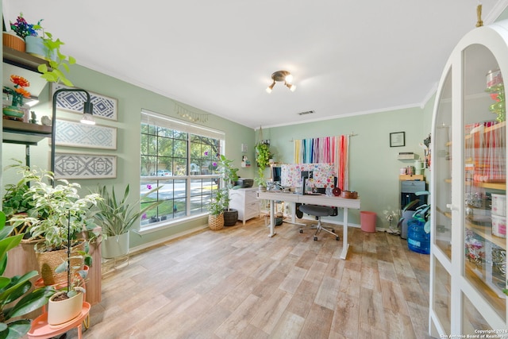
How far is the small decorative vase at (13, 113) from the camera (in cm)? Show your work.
Edge pixels: (2, 110), (24, 114)
True size: about 14.9 cm
Apparent size = sqrt((24 - 2)^2 + (114 - 110)^2) = 22 px
Focal length: about 170 px
Distance = focal length * true size / apparent size = 170 * 14.9 / 22 = 115.1 cm
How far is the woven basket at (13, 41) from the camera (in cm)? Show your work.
Edge pixels: (2, 37), (25, 45)
True size: about 15.4 cm
Apparent size = sqrt((25 - 2)^2 + (45 - 37)^2) = 24 px
Distance = focal length * true size / apparent size = 170 * 15.4 / 24 = 109.1 cm
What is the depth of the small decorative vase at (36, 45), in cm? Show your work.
Edge pixels: (37, 36), (37, 57)
True size: about 13.6 cm
Apparent size = 57 - 36 = 21 px
Distance = focal length * true size / apparent size = 170 * 13.6 / 21 = 110.1 cm
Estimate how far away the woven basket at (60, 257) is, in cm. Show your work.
Edge pixels: (39, 270), (83, 261)
True size: about 29.7 cm
Apparent size = sqrt((83 - 39)^2 + (270 - 261)^2) = 45 px
Distance = focal length * true size / apparent size = 170 * 29.7 / 45 = 112.2 cm
